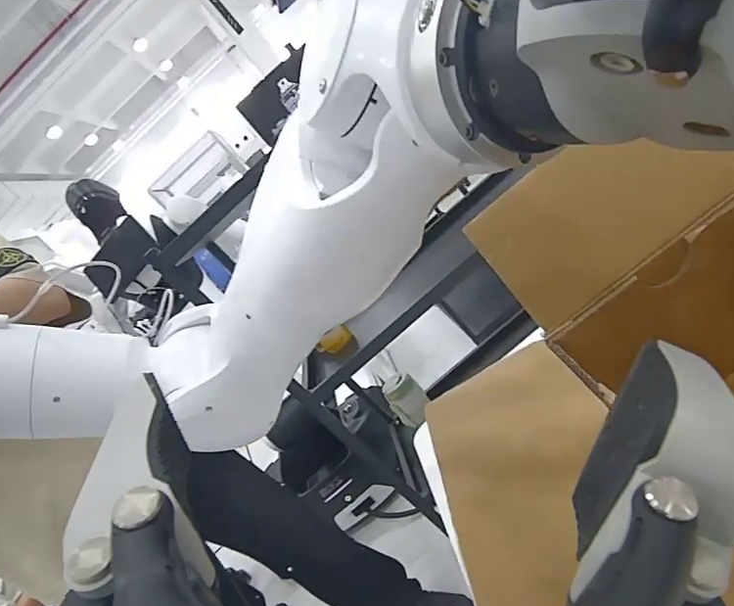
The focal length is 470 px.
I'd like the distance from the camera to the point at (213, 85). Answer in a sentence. The z-distance from the camera to the point at (213, 85) is 548.2cm.
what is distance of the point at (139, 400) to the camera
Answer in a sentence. Seen from the camera, the point at (139, 400) lies at a depth of 10.7cm.
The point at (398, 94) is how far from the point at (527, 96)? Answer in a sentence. The segment joining the point at (527, 96) and the point at (398, 94) has a length of 5.7cm.
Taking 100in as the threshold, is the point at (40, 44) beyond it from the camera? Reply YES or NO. YES.
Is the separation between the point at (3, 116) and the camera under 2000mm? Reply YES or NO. NO.
